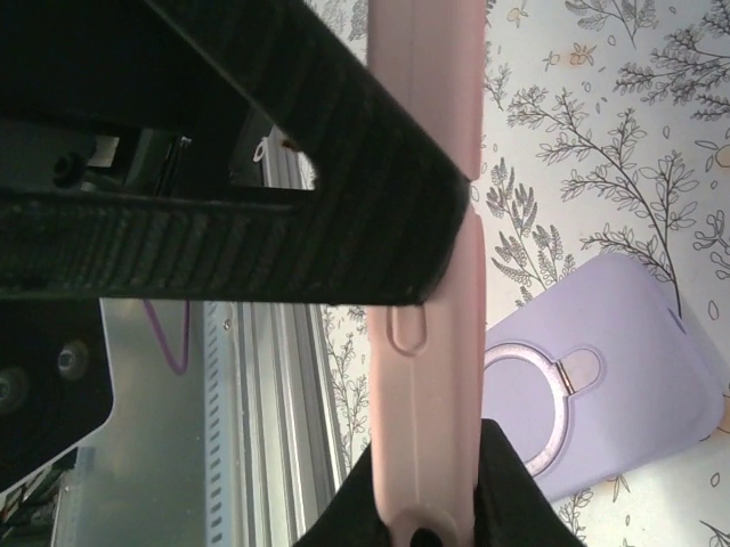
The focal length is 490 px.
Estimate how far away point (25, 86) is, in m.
0.086
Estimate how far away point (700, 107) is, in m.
0.193
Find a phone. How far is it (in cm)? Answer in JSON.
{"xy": [601, 386], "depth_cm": 18.7}
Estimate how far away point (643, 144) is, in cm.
20.6
